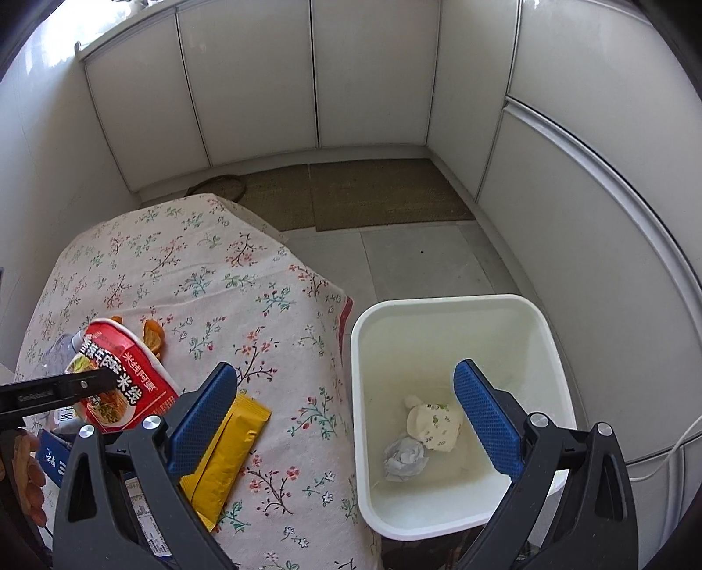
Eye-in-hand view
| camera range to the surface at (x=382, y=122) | 805 millimetres |
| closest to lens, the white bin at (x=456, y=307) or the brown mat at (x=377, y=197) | The white bin |
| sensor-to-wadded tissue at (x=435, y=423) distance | 379 millimetres |
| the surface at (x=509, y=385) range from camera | 298 millimetres |
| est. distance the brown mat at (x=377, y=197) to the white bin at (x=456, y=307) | 616 millimetres |
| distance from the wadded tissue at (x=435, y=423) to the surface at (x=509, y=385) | 141 millimetres |
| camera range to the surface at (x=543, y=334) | 241 millimetres |
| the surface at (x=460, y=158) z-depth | 687 millimetres |
